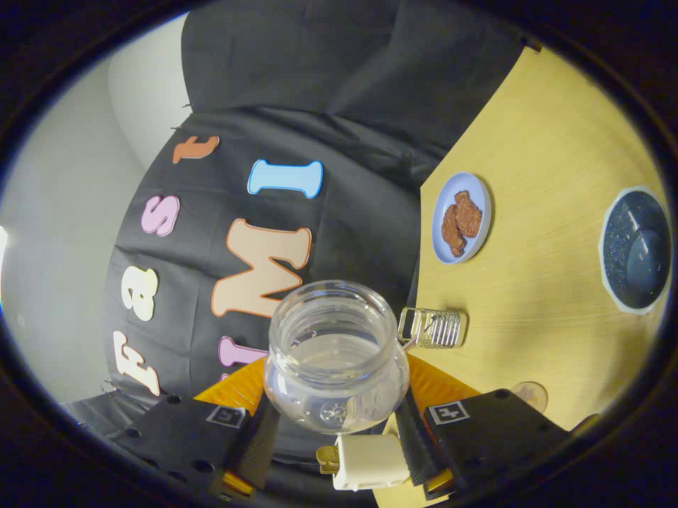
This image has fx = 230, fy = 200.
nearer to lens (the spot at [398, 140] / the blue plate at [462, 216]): The blue plate at [462, 216].
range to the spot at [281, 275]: 69.7 cm.
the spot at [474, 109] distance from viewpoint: 64.4 cm.
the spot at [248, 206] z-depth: 77.7 cm.
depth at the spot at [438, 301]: 44.5 cm.
